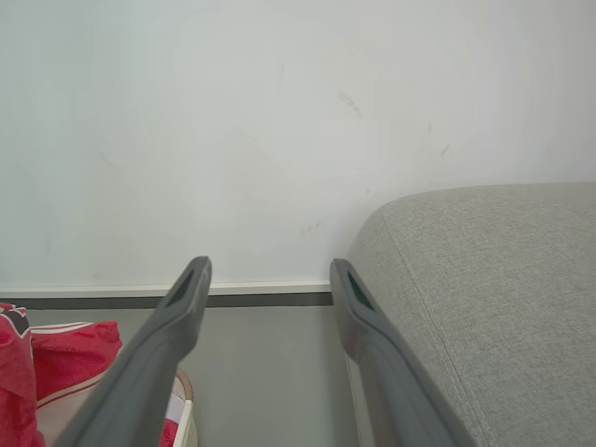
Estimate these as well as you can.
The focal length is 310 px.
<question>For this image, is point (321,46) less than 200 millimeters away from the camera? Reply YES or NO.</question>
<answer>NO</answer>
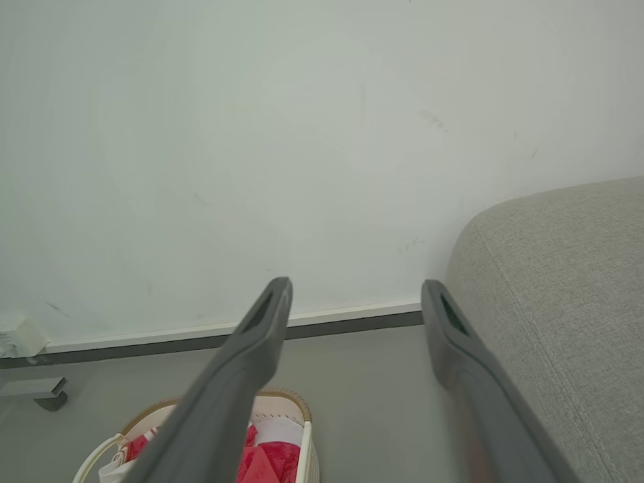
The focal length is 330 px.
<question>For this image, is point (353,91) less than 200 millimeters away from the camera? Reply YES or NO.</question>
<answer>NO</answer>
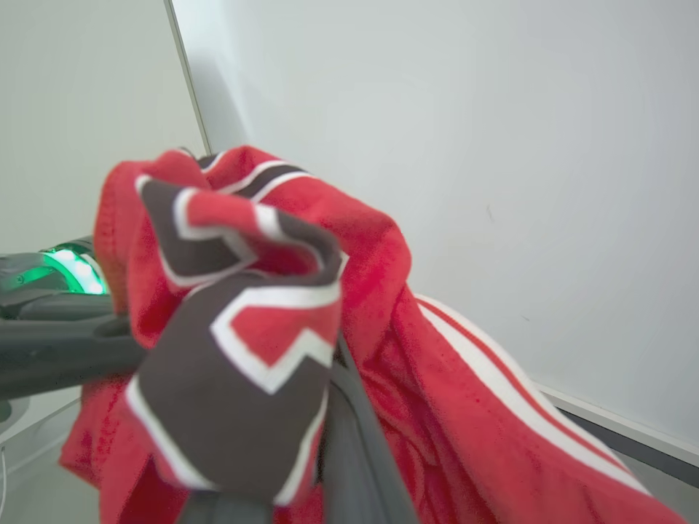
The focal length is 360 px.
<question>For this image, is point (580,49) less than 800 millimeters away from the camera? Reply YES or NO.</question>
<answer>YES</answer>
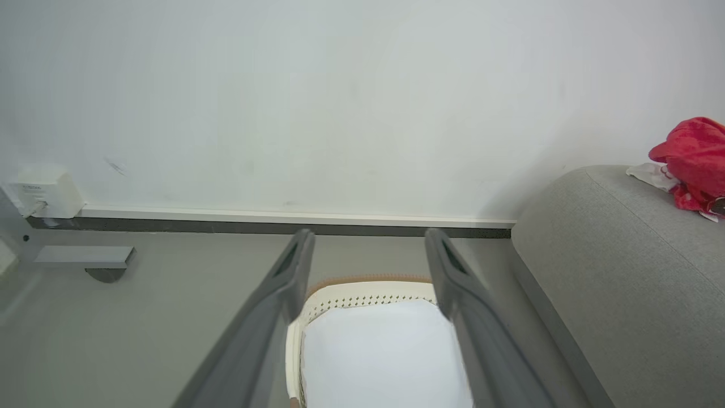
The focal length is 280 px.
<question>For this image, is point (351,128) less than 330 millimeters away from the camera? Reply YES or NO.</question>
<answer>NO</answer>
